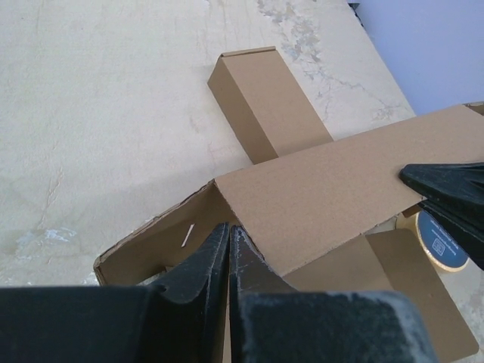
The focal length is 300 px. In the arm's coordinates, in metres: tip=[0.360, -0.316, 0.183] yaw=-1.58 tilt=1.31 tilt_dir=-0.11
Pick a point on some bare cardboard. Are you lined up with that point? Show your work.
Bare cardboard: at (273, 119)
Where the gripper would land if lowered straight down: (230, 232)
Gap right in the image ≈ 0.088 m
Gap up in the image ≈ 0.182 m
Image right, in the arm's axes = (cos(yaw), sin(yaw)) = (cos(-1.58), sin(-1.58)) = (-0.009, -1.000)
Image up, in the arm's axes = (-sin(yaw), cos(yaw)) = (1.000, -0.009)
Move = gap right × image right + gap up × image up = 0.088 × (-0.009, -1.000) + 0.182 × (1.000, -0.009) = (0.181, -0.090) m
New position = tip + move = (0.360, -0.316) + (0.181, -0.090) = (0.541, -0.406) m
Length of the move = √(0.181² + (-0.090)²) = 0.202 m
Lined up (within 0.02 m)? 0.202 ≥ 0.02, so no
